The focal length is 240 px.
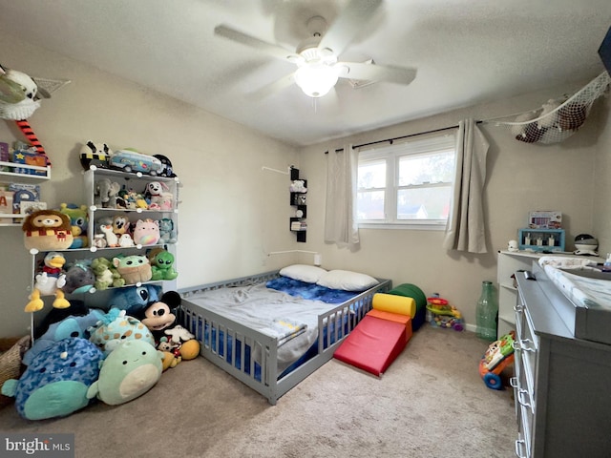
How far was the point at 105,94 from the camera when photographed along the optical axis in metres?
2.01

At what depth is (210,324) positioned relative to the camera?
6.37 ft

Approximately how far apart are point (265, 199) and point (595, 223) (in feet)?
10.7

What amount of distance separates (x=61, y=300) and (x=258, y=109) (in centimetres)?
231

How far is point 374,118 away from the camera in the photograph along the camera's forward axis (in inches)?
110

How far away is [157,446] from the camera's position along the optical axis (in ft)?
3.96

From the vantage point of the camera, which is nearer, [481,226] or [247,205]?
[481,226]

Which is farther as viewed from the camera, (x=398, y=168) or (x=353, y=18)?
(x=398, y=168)

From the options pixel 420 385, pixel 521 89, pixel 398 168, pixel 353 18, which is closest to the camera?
pixel 353 18

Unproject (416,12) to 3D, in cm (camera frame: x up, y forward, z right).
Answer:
(123, 137, 63)

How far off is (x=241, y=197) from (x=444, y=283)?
2628mm

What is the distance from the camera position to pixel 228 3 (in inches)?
52.8

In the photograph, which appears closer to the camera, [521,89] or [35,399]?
[35,399]

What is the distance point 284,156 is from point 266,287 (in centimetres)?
195

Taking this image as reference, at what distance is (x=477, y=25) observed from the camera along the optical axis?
1457 mm

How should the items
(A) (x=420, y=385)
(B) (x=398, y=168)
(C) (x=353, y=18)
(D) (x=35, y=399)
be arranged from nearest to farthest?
1. (C) (x=353, y=18)
2. (D) (x=35, y=399)
3. (A) (x=420, y=385)
4. (B) (x=398, y=168)

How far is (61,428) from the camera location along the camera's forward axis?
1291 millimetres

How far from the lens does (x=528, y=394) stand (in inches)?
37.4

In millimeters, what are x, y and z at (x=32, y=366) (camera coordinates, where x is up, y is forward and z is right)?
(-795, 1386, -1571)

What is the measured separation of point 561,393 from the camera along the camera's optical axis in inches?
28.3

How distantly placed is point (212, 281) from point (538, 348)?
2756 millimetres

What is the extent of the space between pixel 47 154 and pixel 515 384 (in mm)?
3516

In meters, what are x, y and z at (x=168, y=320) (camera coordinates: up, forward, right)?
(-0.77, 2.03, -1.16)
